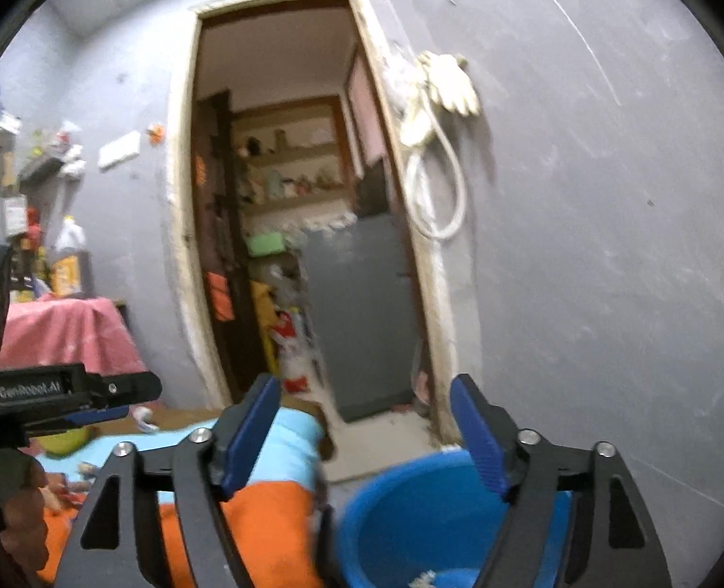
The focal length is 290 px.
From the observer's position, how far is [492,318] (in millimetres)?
768

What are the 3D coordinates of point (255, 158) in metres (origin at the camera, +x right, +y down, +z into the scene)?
(-0.780, -1.004, 1.892)

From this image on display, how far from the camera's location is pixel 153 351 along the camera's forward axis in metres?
0.69

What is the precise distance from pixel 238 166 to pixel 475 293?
185.0 centimetres

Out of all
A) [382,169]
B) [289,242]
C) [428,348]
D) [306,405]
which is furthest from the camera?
[289,242]

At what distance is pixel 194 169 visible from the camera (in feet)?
2.61

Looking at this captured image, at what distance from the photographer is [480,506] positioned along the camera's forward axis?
0.31 m

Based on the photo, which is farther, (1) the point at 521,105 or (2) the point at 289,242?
(2) the point at 289,242

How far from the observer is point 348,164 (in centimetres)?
197.6

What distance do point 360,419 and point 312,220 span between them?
1.43 m

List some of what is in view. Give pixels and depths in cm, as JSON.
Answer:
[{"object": "blue bucket", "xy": [392, 516], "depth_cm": 29.2}]

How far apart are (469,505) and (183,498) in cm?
42.3

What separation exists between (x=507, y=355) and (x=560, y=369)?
206 millimetres

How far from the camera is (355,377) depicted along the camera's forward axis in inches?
47.81

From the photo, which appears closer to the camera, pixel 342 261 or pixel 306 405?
pixel 306 405

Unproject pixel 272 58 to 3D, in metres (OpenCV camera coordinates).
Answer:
(-0.588, -1.571, 1.399)

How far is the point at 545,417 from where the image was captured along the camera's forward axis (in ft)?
1.87

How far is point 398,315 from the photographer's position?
1221 millimetres
